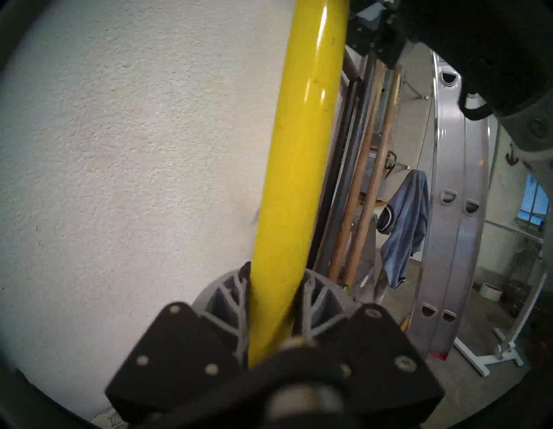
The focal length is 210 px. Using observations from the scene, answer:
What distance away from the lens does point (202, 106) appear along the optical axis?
277 mm

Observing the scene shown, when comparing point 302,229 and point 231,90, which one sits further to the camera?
point 231,90

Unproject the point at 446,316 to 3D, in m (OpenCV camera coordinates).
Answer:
(0.464, 0.279, 0.485)

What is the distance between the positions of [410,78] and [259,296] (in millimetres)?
3033

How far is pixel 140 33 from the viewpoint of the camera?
0.18 metres

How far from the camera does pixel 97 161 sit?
19.6cm

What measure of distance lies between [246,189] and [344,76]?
0.45m

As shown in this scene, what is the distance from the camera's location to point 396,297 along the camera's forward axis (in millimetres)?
1468

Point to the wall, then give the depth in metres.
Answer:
[135, 150], 0.226 metres

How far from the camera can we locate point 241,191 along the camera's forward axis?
0.39 m

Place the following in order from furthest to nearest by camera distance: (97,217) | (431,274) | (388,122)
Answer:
(388,122), (431,274), (97,217)

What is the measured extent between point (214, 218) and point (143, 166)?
0.14 meters

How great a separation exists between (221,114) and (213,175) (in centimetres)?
9.2

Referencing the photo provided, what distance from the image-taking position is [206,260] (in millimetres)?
364

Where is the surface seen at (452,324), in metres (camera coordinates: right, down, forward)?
(0.485, 0.302, 0.476)

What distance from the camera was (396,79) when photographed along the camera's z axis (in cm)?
64.7

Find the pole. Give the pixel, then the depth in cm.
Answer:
(299, 150), 9.2 cm

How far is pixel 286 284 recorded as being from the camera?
0.340 feet

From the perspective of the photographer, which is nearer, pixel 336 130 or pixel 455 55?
pixel 455 55
